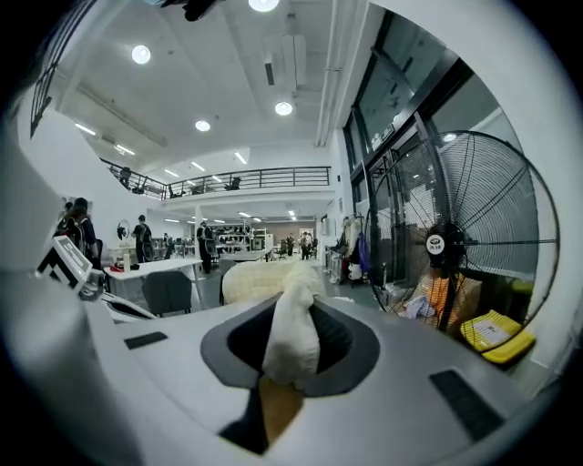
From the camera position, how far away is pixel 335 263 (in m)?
3.24

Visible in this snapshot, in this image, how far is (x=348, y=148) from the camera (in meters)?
3.96

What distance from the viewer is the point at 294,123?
4741 millimetres

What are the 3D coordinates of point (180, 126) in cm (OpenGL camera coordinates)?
(-458.5, 410.6, -392.6)

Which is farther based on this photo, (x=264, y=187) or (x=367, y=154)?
(x=264, y=187)

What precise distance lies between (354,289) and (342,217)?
2.27 metres

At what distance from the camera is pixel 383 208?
7.857 ft

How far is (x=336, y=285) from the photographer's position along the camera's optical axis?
287.8 centimetres

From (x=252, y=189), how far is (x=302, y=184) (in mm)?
1969

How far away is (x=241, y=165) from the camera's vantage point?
18.501 feet

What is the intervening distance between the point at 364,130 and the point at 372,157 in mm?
1155

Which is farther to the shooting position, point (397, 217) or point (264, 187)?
point (264, 187)

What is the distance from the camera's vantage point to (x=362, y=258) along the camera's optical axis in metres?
2.62

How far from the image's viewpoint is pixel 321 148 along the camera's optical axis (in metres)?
5.46

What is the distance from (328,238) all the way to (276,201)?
7.932 feet

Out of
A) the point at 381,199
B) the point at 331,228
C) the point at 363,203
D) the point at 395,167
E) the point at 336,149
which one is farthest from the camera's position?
the point at 331,228

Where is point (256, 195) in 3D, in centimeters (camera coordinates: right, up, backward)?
(-143.9, 122.7, -521.2)
